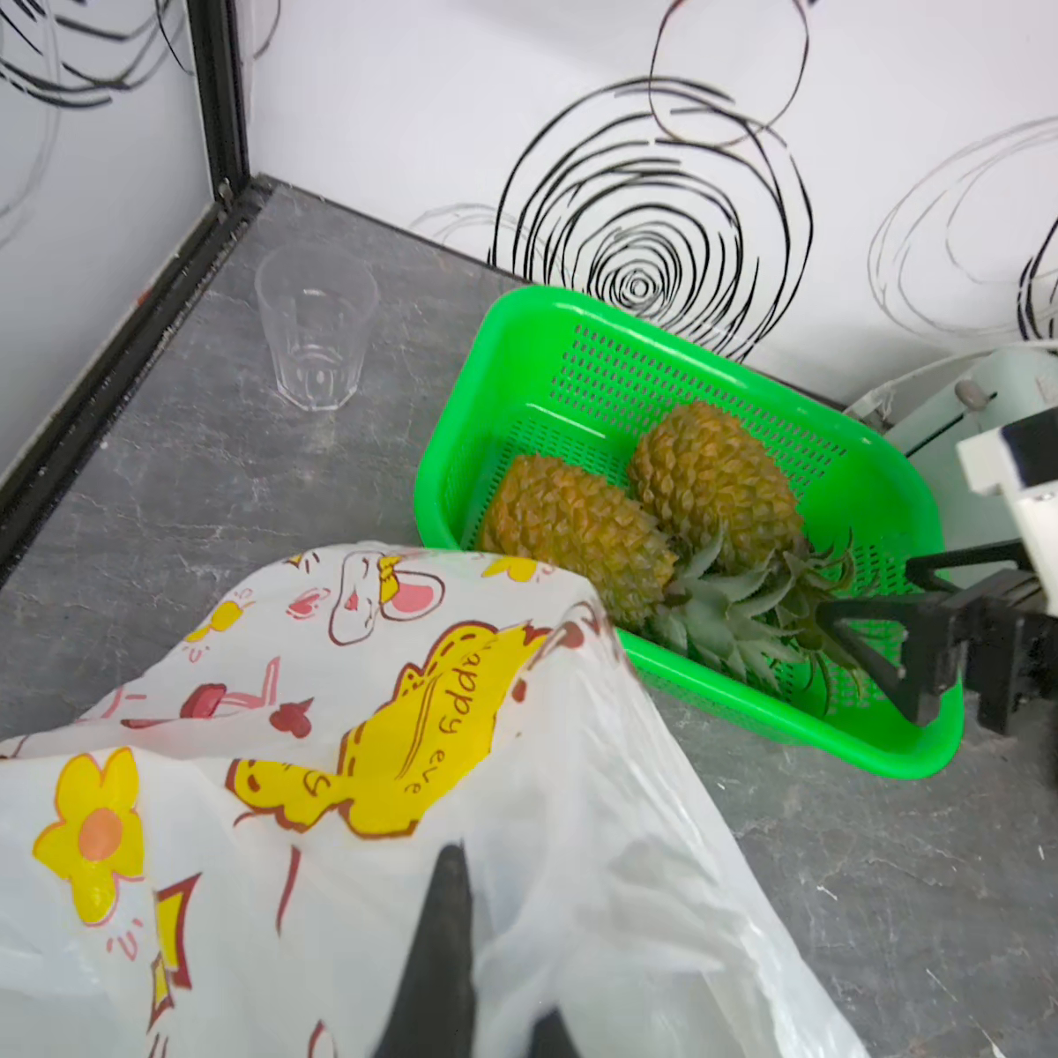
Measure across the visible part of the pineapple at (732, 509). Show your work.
Real span ≈ 12.0 cm
Opposite edges: (657, 425), (774, 555)
Span in pixels = sqrt((774 - 657)^2 + (555 - 425)^2) = 175 px
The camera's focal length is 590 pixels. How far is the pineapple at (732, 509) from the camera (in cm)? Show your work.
Distance from the camera = focal length * real span / span in pixels = 590 * 12.0 / 175 = 40.5 cm
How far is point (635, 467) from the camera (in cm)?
46.2
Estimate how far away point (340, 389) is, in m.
0.466
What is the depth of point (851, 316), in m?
0.608
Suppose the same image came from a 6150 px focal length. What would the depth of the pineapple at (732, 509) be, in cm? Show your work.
Distance from the camera = focal length * real span / span in pixels = 6150 * 12.0 / 175 = 421.7 cm
